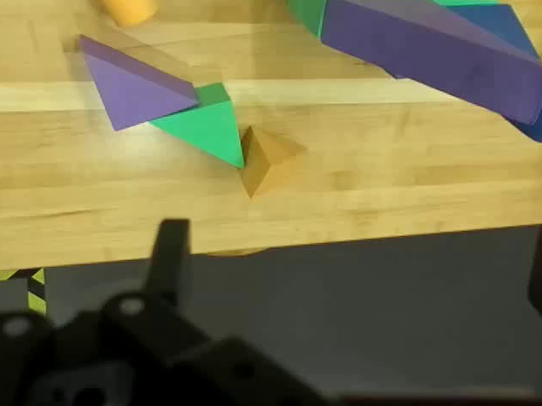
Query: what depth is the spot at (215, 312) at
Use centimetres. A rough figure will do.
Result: 198 centimetres.
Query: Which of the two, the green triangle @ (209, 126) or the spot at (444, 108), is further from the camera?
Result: The spot at (444, 108) is more distant.
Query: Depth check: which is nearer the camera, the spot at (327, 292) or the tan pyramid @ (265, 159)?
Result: Pretty sure it's the tan pyramid @ (265, 159).
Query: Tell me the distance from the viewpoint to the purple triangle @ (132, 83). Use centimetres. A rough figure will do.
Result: Roughly 49 centimetres from the viewpoint.
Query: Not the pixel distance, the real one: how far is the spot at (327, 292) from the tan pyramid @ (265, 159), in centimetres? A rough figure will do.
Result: Best guess: 158 centimetres.
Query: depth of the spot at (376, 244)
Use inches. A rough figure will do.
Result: It's about 79 inches away.
